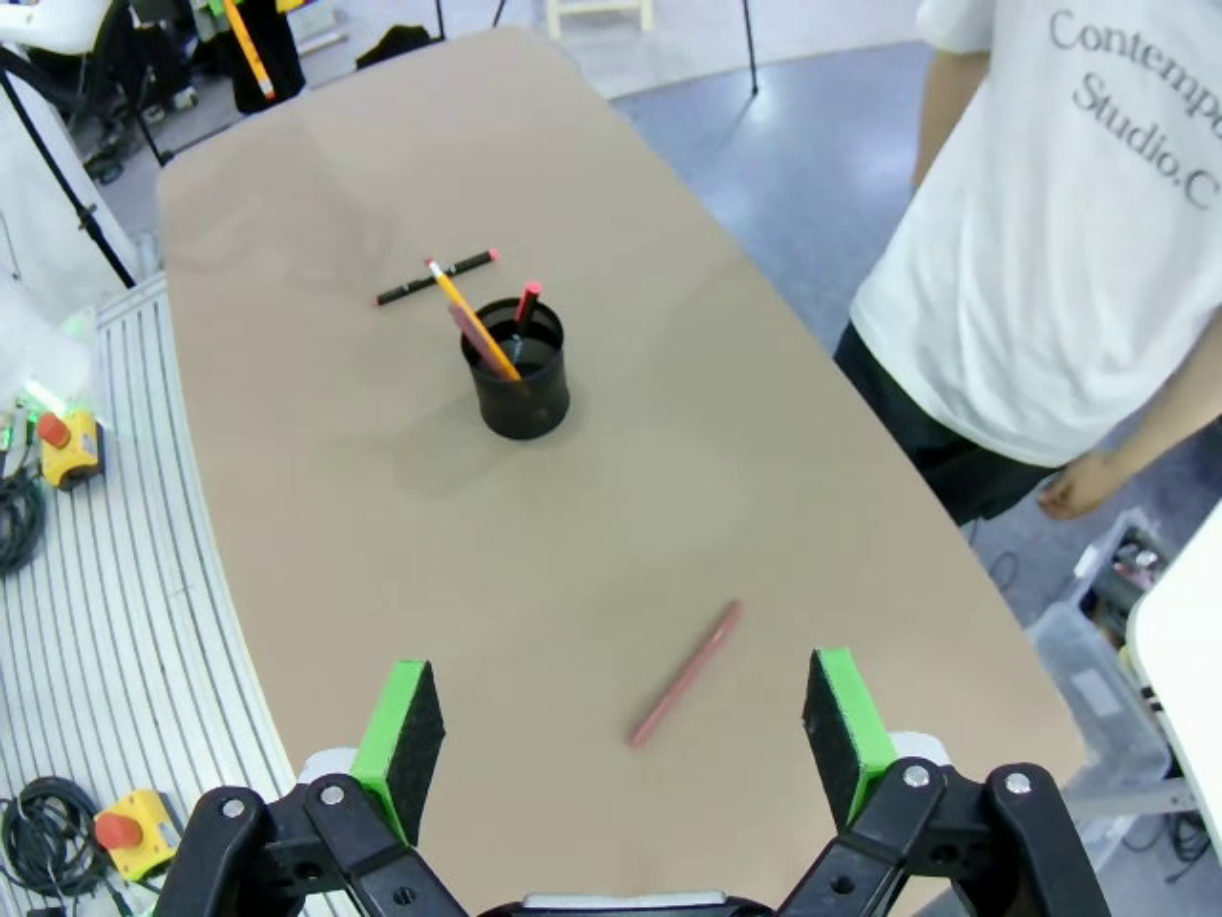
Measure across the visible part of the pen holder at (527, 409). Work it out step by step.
Real span ≈ 12.0 cm
Edge pixels: (508, 298), (520, 437)
Apparent span = √((520 - 508)² + (437 - 298)²) = 140 px
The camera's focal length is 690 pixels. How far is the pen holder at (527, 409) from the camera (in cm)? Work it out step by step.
Distance from the camera = focal length · real span / apparent span = 690 · 12.0 / 140 = 59.1 cm
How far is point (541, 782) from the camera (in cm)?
48.9
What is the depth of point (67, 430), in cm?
68.3
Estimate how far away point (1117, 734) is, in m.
1.27
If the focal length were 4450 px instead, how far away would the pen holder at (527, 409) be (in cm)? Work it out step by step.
Distance from the camera = focal length · real span / apparent span = 4450 · 12.0 / 140 = 381.4 cm
